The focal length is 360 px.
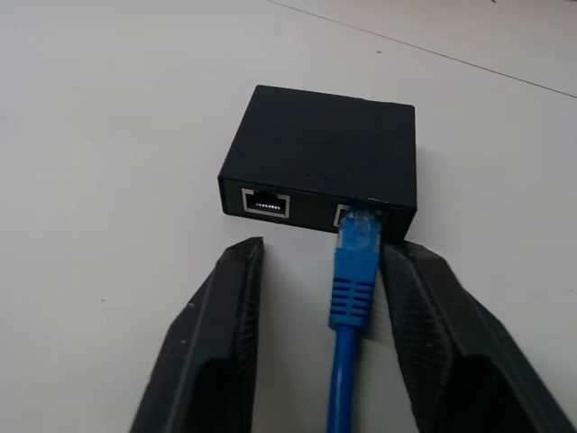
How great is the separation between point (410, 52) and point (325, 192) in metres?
0.121

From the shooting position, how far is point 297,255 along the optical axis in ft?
0.346

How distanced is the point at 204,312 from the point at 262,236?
4.6cm

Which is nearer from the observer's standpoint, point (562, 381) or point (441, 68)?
point (562, 381)

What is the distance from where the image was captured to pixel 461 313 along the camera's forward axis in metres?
0.061

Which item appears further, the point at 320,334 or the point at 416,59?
the point at 416,59

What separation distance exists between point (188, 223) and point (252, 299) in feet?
0.155

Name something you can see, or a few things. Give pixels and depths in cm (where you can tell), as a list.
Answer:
- box (325, 153): 9.4 cm
- cable (352, 271)

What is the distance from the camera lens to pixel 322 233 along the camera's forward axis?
10.9 cm

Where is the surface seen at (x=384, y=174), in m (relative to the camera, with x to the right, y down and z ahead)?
(0.027, -0.011, 0.095)

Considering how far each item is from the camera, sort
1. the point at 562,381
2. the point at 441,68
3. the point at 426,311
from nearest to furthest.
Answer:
the point at 426,311
the point at 562,381
the point at 441,68

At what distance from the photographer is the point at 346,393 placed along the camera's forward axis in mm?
79

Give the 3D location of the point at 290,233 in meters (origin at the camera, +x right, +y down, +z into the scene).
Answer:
(0.002, 0.005, 0.109)

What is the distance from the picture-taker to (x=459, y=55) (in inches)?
6.90

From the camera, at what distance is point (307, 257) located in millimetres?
105

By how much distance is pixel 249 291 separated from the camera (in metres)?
0.073

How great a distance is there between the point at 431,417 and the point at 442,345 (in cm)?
1.5

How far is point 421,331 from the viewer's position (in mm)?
66
